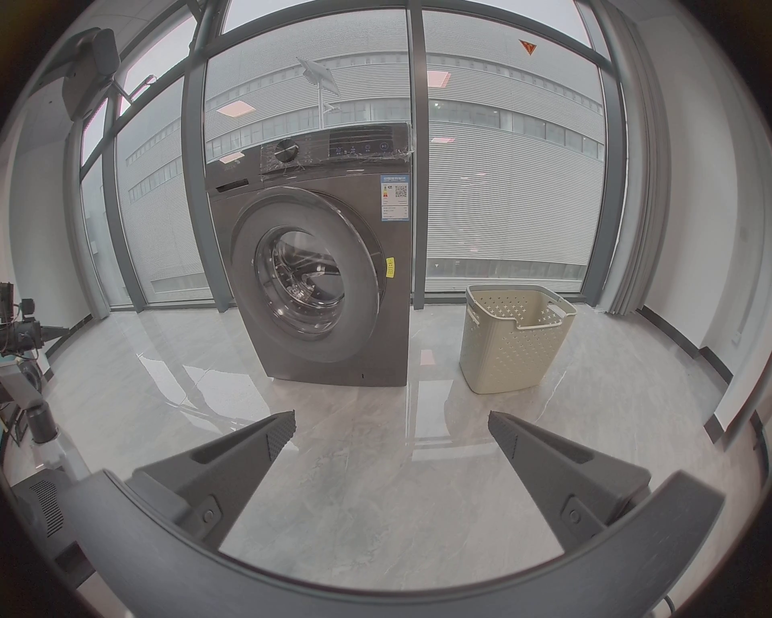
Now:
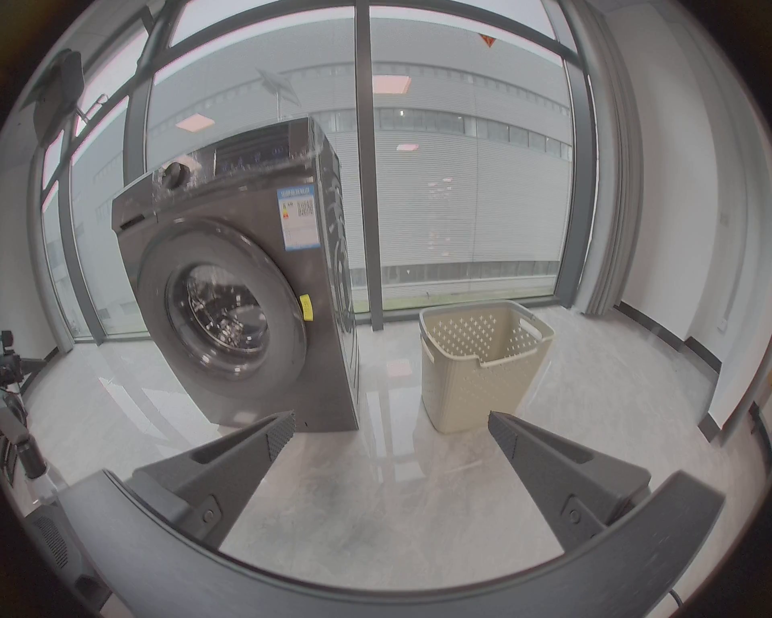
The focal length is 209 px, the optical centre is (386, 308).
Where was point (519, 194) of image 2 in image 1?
[553, 195]
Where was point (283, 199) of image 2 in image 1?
[384, 183]
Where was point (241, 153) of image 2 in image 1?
[352, 143]
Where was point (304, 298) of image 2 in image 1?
[390, 260]
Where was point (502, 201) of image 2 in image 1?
[537, 200]
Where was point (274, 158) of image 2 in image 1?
[381, 151]
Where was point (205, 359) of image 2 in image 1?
[280, 312]
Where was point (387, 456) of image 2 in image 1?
[430, 408]
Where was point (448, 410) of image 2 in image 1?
[486, 369]
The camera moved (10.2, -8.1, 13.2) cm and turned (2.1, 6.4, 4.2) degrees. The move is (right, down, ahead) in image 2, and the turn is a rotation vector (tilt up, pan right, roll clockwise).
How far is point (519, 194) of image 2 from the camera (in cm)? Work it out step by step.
Same point in image 1: (553, 195)
Lens distortion: too large to triangulate
Estimated depth ≈ 105.6 cm
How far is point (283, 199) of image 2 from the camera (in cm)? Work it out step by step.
Same point in image 1: (384, 183)
Lens distortion: too large to triangulate
Estimated depth ≈ 31.2 cm
